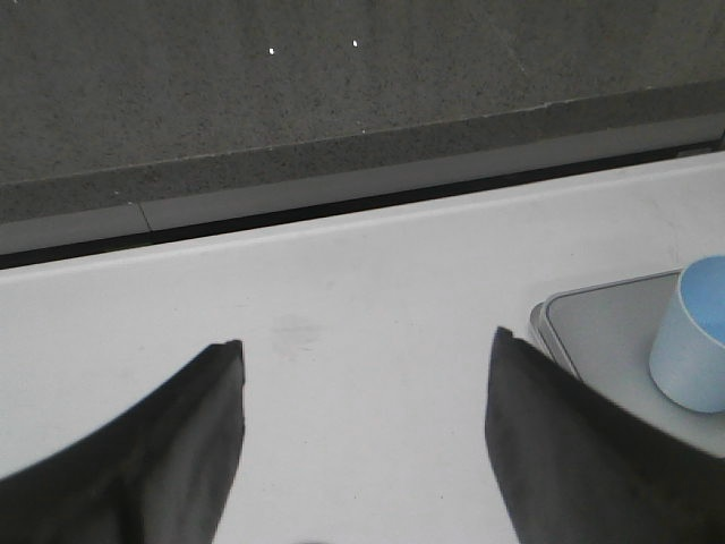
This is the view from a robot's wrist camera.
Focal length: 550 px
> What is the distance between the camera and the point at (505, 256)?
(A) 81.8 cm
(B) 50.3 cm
(B)
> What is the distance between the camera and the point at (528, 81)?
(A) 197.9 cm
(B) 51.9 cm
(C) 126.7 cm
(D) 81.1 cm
(B)
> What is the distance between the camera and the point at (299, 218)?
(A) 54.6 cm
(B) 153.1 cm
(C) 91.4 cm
(A)
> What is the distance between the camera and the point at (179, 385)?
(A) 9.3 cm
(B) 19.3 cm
(A)
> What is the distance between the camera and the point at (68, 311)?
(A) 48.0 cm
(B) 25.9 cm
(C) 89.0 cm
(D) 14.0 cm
(A)
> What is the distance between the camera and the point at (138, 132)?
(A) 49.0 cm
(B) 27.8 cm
(A)
